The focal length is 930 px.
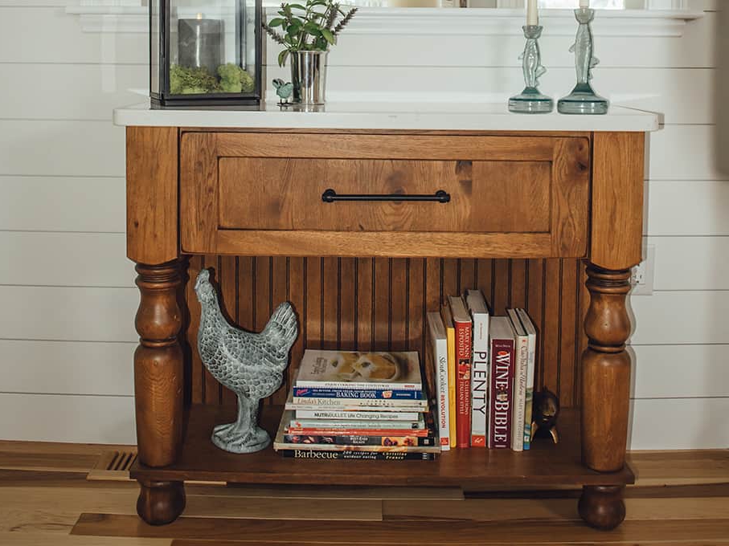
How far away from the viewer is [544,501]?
167 centimetres

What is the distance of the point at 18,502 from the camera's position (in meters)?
1.66

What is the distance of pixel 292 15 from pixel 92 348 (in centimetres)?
78

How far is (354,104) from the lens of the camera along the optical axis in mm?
1766

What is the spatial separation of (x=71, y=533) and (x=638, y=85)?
1.32 meters

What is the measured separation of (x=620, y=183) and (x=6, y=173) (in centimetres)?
118

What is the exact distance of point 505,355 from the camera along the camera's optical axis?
1.61 m

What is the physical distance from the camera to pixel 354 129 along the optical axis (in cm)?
144

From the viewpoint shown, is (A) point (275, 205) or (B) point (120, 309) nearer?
(A) point (275, 205)

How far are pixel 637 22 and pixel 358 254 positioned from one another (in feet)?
2.51

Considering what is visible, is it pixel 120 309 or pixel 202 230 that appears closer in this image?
pixel 202 230

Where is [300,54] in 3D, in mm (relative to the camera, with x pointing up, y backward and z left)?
(384, -1638, 113)

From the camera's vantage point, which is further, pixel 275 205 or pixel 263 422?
pixel 263 422

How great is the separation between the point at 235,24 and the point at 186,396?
738 millimetres

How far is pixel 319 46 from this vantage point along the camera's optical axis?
5.47ft

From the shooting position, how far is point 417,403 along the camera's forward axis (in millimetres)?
1594

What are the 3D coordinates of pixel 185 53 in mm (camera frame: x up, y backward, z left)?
(368, -1562, 300)

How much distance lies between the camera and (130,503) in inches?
65.5

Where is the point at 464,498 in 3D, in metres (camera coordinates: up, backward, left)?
(-0.41, -1.68, -0.18)

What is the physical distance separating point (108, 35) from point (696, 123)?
1.15 meters

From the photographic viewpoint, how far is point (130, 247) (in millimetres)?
1465
